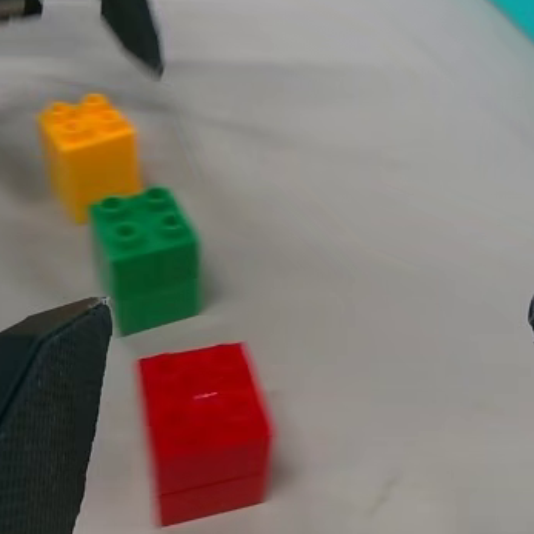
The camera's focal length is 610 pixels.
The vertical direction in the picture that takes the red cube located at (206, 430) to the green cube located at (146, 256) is up.
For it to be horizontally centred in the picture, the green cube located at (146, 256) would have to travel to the right.
